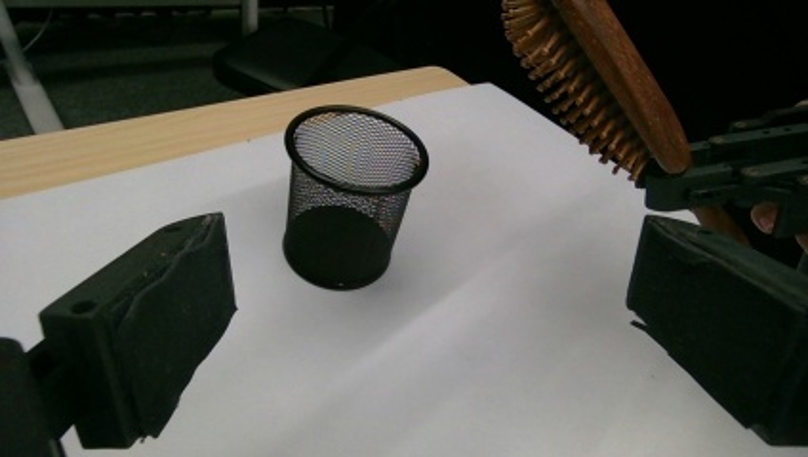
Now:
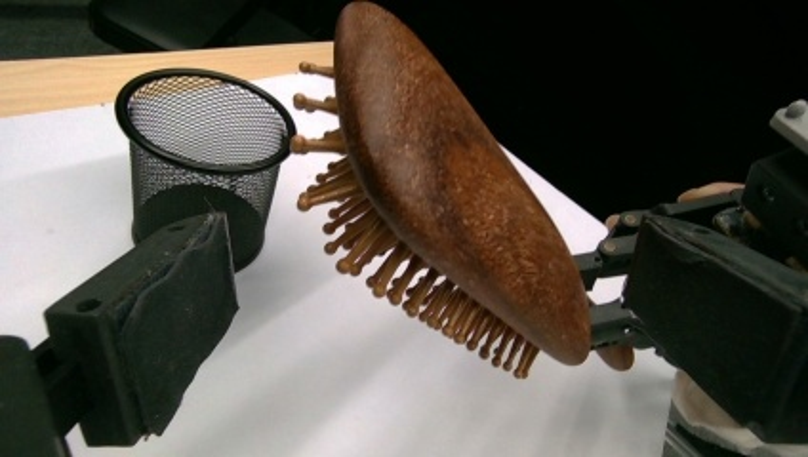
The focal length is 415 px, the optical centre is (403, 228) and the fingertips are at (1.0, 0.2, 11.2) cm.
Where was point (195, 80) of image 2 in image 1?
[341, 115]
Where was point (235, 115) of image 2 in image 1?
[373, 142]
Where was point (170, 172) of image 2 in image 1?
[320, 193]
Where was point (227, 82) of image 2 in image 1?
[366, 115]
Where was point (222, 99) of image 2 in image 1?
[362, 129]
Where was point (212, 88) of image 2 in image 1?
[356, 120]
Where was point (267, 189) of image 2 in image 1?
[398, 211]
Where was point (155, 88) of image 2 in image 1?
[314, 122]
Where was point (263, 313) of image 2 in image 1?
[391, 323]
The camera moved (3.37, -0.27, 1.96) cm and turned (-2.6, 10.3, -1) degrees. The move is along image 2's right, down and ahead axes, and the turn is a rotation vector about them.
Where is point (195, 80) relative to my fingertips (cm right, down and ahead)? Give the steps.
In image 1: (341, 115)
Lens distortion: small
Corrected for the turn = (341, 115) rotated by (2.6, -10.3, 1) degrees = (263, 87)
Disparity in x = 263 - 195 = 68 px
Pixels from centre = 263 - 403 = -140 px
Depth = (focal length · move right - pixels from centre · move ahead) / disparity = (415 · 3.37 - (-140) · 1.96) / 68 = (1398.55 - (-274.4)) / 68 = 1672.95 / 68 = 24.6 cm
Right of the camera ≈ -12.5 cm
Down from the camera ≈ -8.9 cm
Offset = (right, down, depth) - fingertips = (-12.5, -8.9, 24.6) - (1.0, 0.2, 11.2) = (-13.5, -9.1, 13.4) cm
Between the fingers? no
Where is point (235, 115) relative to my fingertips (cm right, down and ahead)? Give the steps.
In image 1: (373, 142)
Lens distortion: small
Corrected for the turn = (373, 142) rotated by (2.6, -10.3, 1) degrees = (297, 118)
Disparity in x = 297 - 235 = 62 px
Pixels from centre = 297 - 403 = -106 px
Depth = (focal length · move right - pixels from centre · move ahead) / disparity = (415 · 3.37 - (-106) · 1.96) / 62 = (1398.55 - (-207.76)) / 62 = 1606.31 / 62 = 25.9 cm
Right of the camera = (x - centre x) · depth / focal length = (235 - 403) · 25.9 / 415 = -10.5 cm
Down from the camera = (y - centre y) · depth / focal length = (115 - 228) · 25.9 / 415 = -7.1 cm
Offset = (right, down, depth) - fingertips = (-10.5, -7.1, 25.9) - (1.0, 0.2, 11.2) = (-11.5, -7.3, 14.7) cm
Between the fingers? no
